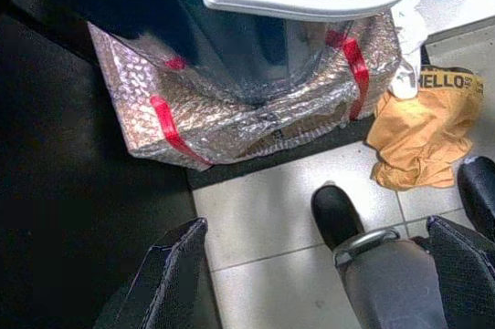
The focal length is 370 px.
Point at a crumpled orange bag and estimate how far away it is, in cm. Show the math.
Location: (426, 126)
Edge pixels: (407, 189), (439, 67)
Size in the image = √((439 - 407)² + (189 - 67)²) = 126 px
Physical size ≈ 20.0 cm
Distance from the camera = focal length · physical size / size in the image = 370 · 20.0 / 126 = 58.7 cm
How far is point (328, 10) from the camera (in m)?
0.209
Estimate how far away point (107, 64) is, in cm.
41.2
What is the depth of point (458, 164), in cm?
63.0
